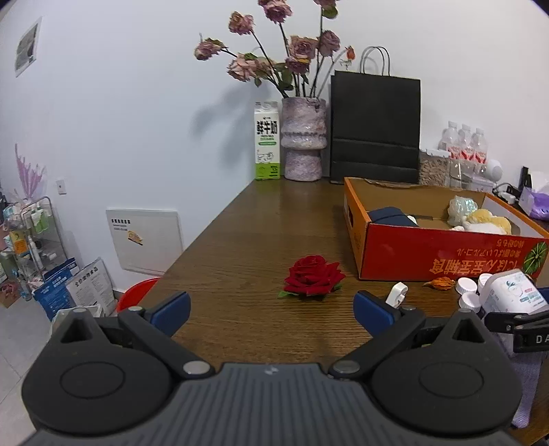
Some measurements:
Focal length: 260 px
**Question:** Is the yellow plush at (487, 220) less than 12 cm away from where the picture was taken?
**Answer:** No

